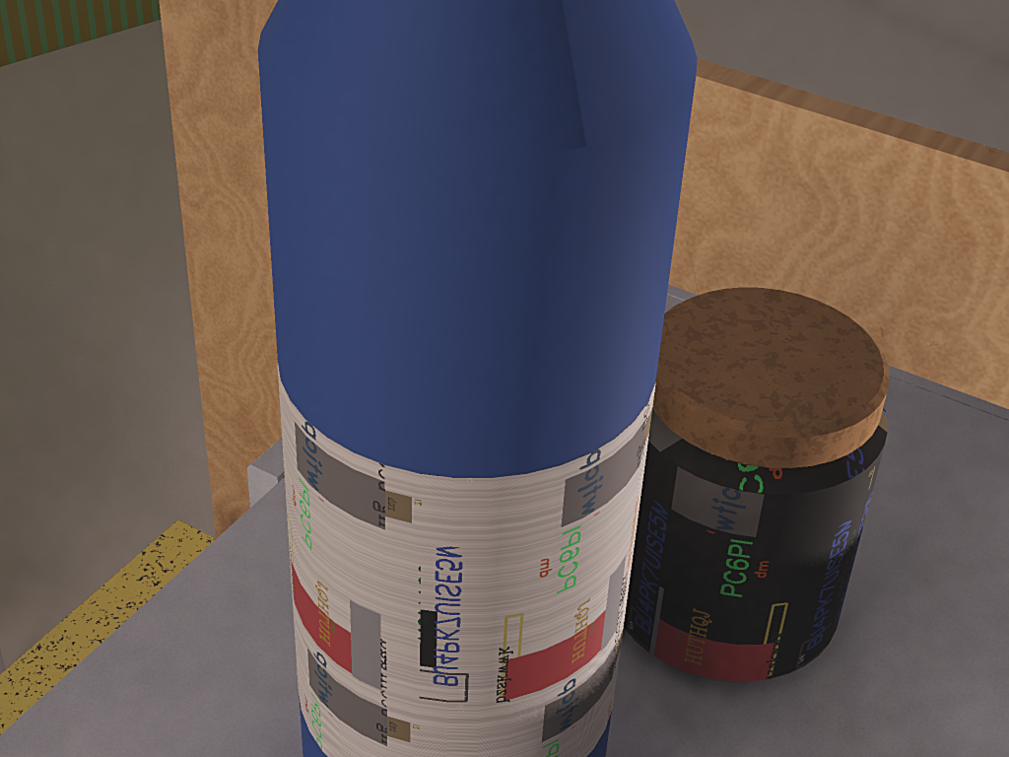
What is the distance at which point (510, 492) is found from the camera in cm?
32.6

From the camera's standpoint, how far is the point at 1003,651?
49.7 centimetres

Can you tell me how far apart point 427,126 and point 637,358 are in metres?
0.078

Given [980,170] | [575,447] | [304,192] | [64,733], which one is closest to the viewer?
[304,192]

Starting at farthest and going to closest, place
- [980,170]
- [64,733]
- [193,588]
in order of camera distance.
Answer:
[980,170], [193,588], [64,733]

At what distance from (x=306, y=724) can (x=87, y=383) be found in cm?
255.9

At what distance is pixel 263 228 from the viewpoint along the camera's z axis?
1.110 meters

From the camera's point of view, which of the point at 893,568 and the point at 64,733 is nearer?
the point at 64,733

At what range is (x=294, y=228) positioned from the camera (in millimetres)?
304

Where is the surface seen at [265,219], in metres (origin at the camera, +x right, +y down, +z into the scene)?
(-0.173, -0.115, 1.104)

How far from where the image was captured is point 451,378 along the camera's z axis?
12.01 inches

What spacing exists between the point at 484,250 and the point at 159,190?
3.232m

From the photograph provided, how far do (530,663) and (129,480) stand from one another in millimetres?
2395

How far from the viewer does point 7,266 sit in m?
3.149

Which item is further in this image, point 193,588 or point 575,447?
point 193,588

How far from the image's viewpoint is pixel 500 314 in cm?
29.5

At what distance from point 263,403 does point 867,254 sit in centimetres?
54.8

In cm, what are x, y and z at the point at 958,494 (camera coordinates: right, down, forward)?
(16.5, 4.2, 55.5)

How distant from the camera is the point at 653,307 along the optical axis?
0.323 metres

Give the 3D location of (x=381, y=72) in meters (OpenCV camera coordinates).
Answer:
(-0.022, -0.055, 0.274)

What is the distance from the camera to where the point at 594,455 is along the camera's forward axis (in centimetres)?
33.1

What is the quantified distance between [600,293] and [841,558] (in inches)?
7.41
